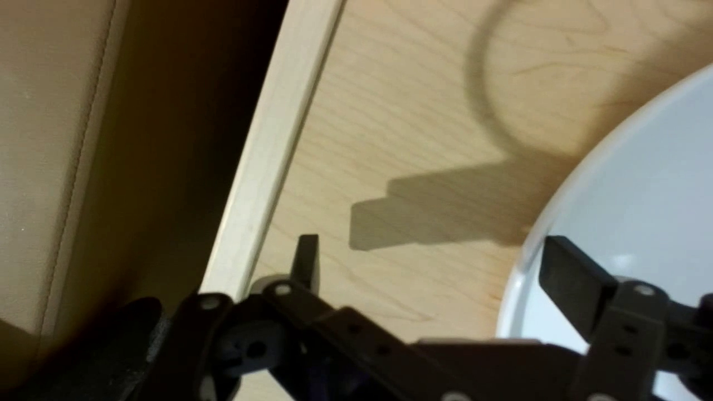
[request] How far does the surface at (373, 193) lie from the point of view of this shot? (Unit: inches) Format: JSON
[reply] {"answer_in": 6.7}
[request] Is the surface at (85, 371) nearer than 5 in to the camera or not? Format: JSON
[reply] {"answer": false}
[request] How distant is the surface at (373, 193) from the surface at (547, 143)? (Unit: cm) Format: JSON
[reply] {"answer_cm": 7.3}
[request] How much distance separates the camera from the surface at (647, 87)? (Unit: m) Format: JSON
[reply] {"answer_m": 0.161}
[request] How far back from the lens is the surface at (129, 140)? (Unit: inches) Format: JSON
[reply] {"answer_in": 9.3}
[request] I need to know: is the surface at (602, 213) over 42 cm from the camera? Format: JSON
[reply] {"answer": false}
